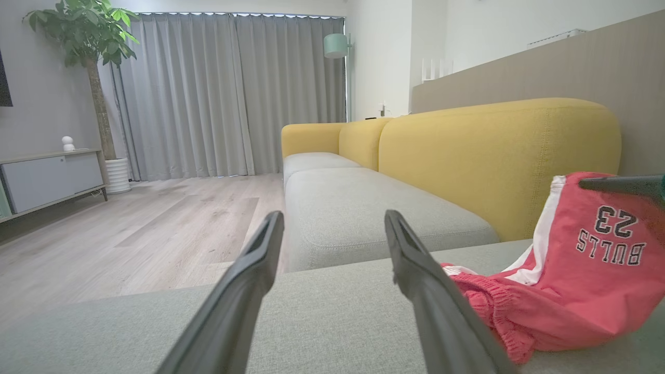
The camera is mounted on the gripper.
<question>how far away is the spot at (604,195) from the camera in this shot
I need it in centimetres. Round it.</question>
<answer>28 cm.</answer>
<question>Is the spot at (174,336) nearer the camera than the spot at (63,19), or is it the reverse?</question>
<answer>The spot at (174,336).</answer>
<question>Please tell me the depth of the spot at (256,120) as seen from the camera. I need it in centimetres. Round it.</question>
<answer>352 cm.</answer>
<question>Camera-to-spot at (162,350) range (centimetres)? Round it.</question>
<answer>26 cm.</answer>
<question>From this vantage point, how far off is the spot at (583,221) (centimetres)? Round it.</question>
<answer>29 cm.</answer>
